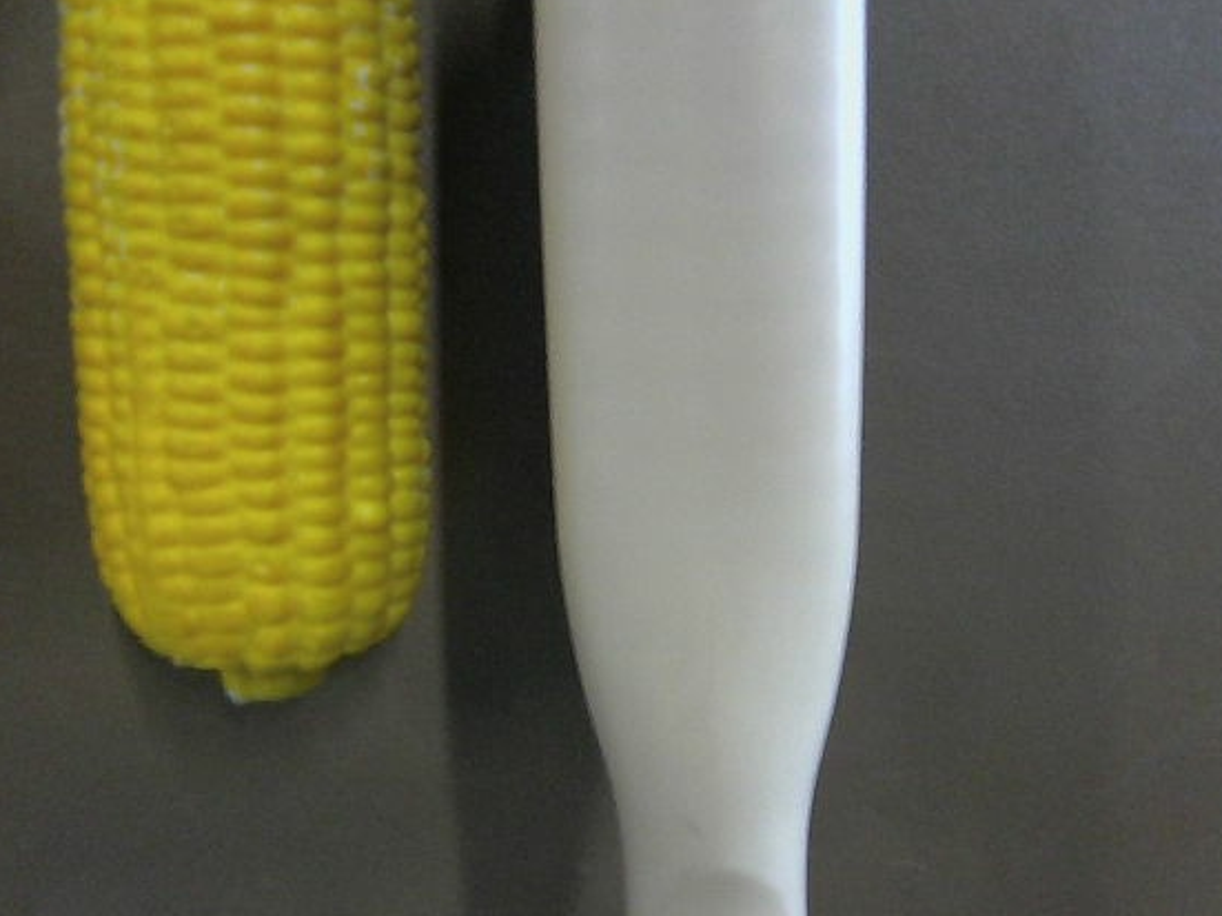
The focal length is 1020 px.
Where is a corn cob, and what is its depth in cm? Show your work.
Location: (245, 200)
Endpoints: (73, 323), (421, 312)
Size in pixels = sqrt((421 - 73)^2 + (323 - 312)^2) = 348 px
Real size: about 4.9 cm
Depth = focal length * real size / size in pixels = 1020 * 4.9 / 348 = 14.4 cm
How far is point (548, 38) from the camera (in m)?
0.11
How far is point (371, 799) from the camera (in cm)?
21.2
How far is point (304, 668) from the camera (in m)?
0.17
